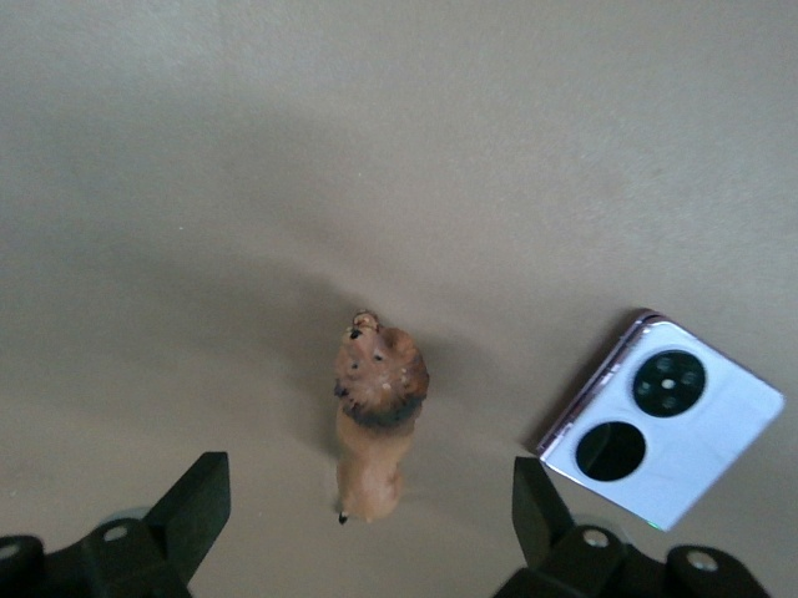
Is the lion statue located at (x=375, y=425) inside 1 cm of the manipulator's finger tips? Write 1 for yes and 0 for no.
0
